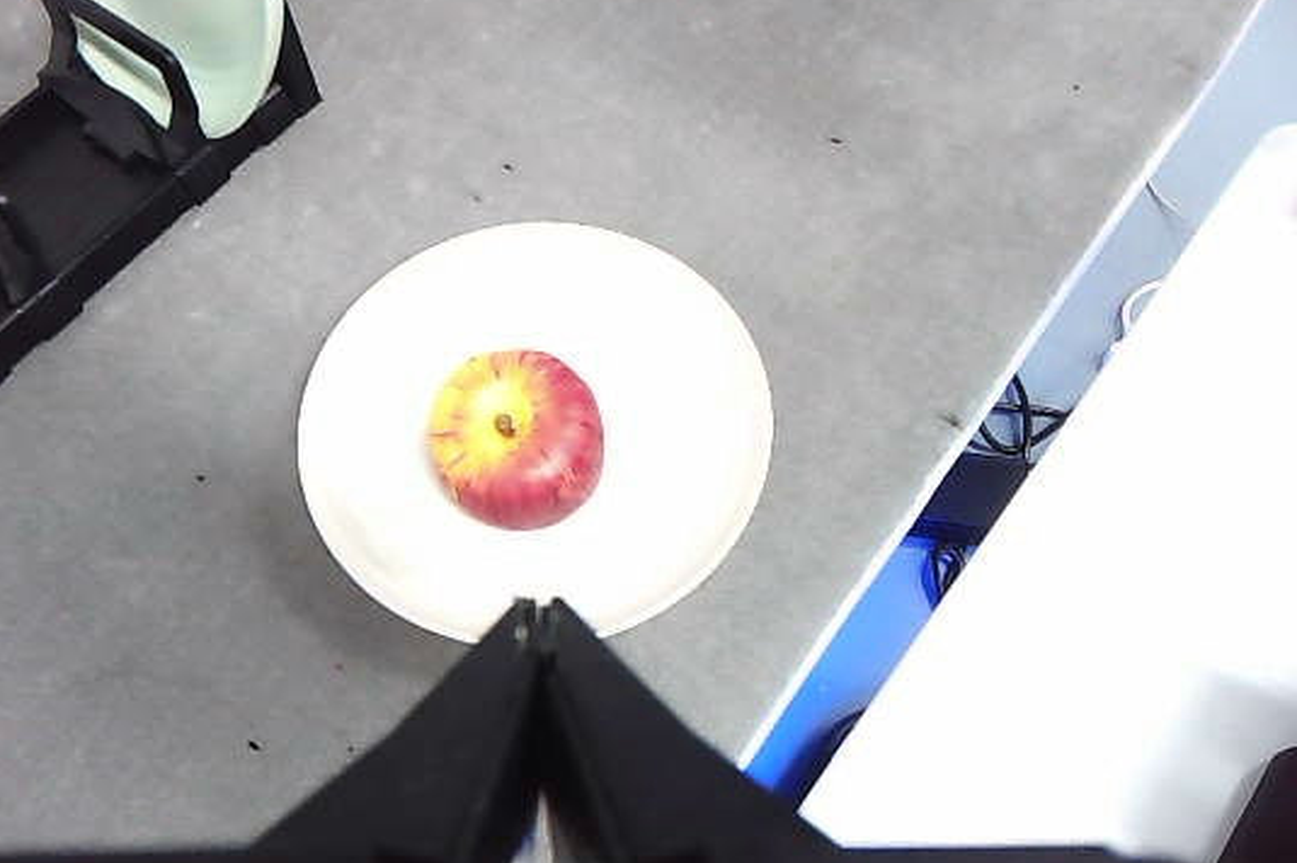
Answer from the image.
the apple seen at [512, 420] z-depth = 44.0 centimetres
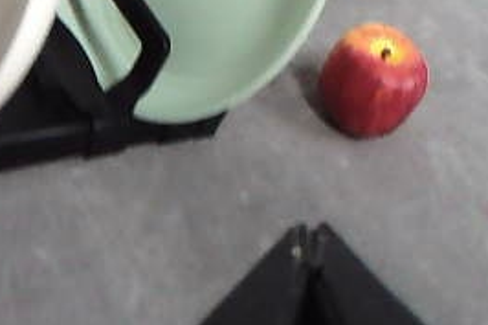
the apple seen at [375, 74] z-depth = 55.5 centimetres
